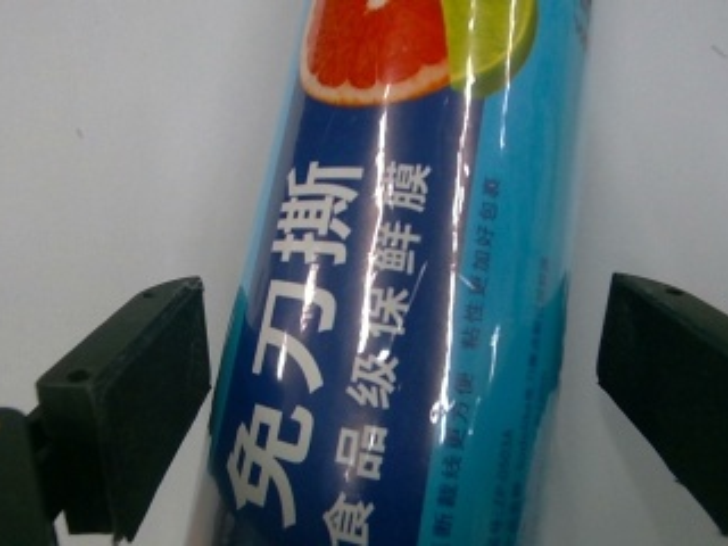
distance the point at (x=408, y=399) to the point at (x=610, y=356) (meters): 0.05
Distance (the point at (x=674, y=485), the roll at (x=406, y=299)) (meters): 0.09
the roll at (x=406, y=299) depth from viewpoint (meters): 0.07
